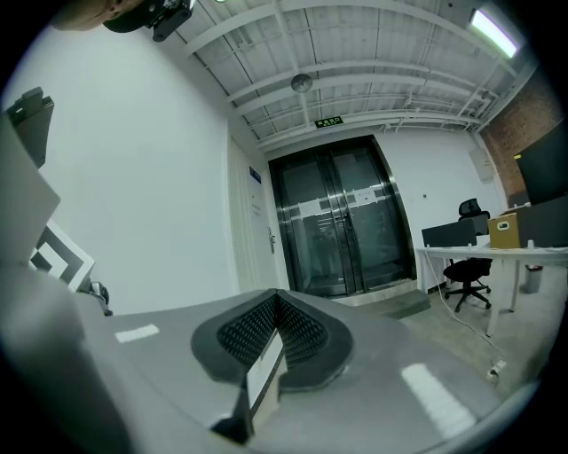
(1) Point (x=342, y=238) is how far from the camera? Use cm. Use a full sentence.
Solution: Point (x=342, y=238) sits 189.2 centimeters from the camera.
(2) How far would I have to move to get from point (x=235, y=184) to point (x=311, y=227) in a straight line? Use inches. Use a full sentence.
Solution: The vector from point (x=235, y=184) to point (x=311, y=227) has a length of 51.9 inches.
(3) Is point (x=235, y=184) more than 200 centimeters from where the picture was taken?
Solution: No.
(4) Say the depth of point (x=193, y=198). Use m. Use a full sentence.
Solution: The distance from the camera to point (x=193, y=198) is 0.640 meters.
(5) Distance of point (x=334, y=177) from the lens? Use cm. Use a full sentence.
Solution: From where the picture was taken, point (x=334, y=177) is about 202.4 centimeters away.
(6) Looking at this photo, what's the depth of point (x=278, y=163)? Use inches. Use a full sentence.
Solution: From the viewpoint of this photo, point (x=278, y=163) is 91.3 inches away.
